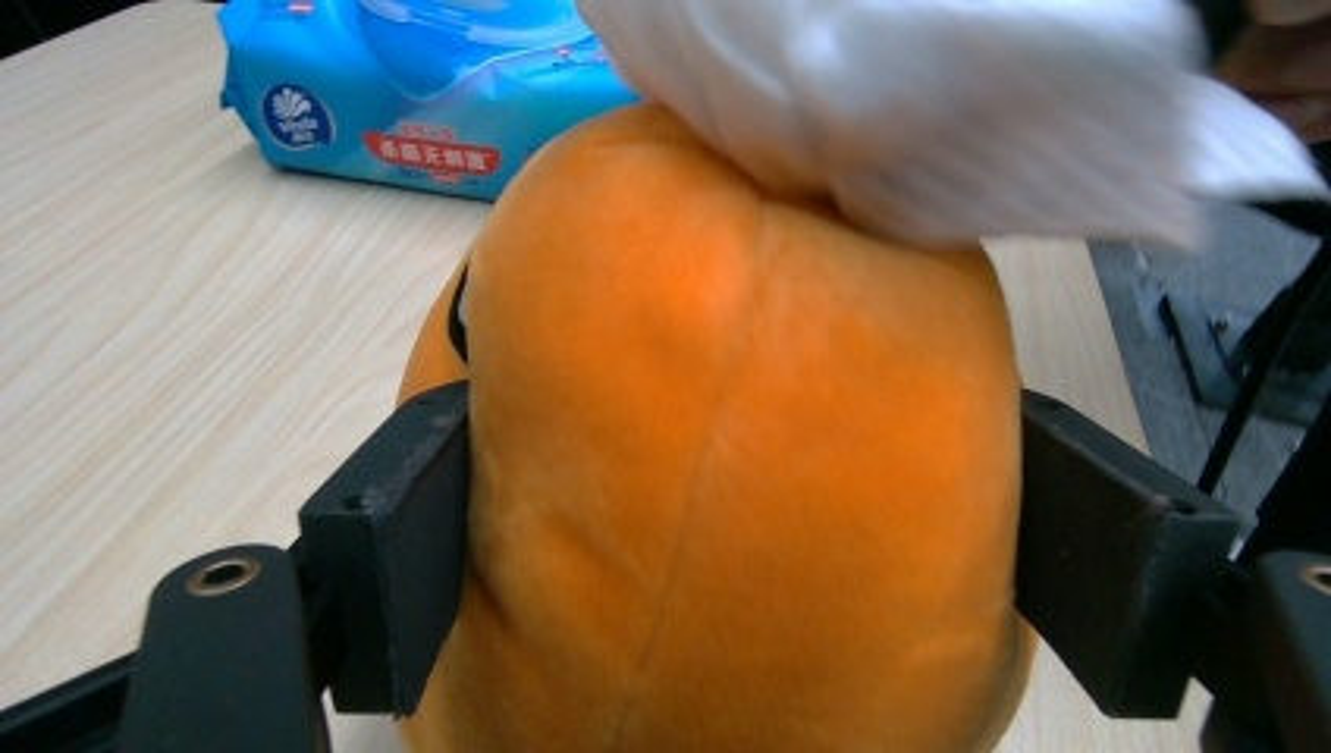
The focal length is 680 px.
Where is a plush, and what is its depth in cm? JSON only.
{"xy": [736, 368], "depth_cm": 6.6}
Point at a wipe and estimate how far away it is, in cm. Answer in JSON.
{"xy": [977, 117], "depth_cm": 6.4}
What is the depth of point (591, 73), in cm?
26.0
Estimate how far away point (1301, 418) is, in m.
1.076
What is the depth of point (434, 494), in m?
0.073
